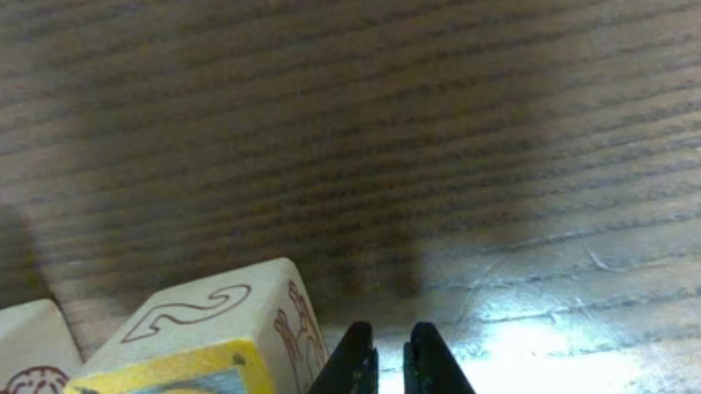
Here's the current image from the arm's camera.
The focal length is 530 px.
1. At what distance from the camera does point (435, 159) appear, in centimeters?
9.7
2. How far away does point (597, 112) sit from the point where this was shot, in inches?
3.6
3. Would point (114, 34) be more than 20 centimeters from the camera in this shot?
no
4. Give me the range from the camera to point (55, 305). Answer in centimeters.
11.0
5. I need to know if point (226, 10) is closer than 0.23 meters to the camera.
yes
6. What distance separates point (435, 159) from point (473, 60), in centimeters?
1.9
